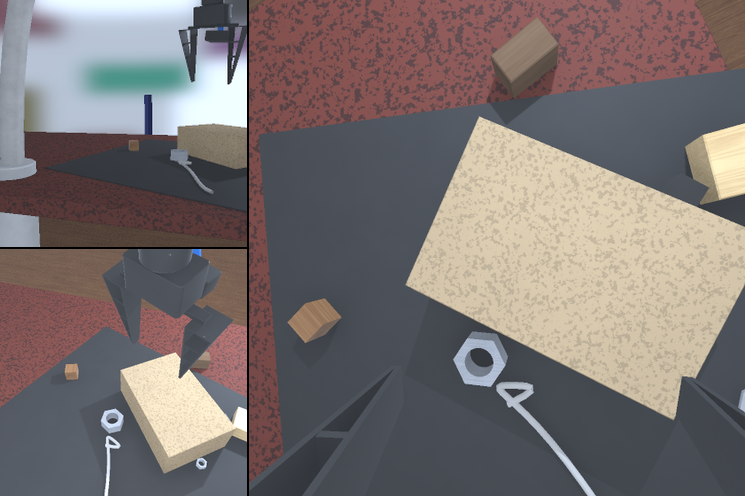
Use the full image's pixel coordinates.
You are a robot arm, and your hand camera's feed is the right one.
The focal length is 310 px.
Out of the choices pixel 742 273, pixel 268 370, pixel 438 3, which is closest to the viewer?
pixel 742 273

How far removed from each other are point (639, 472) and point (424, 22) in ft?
1.435

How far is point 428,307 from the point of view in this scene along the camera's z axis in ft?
0.938

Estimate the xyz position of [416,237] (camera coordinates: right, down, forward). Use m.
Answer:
(-0.075, -0.009, 0.286)

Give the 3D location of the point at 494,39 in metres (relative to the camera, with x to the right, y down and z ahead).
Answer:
(-0.003, -0.185, 0.276)

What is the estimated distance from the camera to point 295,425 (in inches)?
12.08

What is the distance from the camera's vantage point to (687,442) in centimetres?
25.7

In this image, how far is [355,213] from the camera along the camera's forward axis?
294 mm

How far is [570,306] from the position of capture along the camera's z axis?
0.660 ft

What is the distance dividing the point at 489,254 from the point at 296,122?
0.248m

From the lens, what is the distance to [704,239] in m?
0.189

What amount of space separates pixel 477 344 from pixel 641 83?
0.839ft

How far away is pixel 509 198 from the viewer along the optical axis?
20.5 centimetres

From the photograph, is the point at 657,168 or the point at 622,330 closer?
the point at 622,330

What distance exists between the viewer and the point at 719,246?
7.41 inches

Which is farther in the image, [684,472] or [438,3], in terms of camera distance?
[438,3]
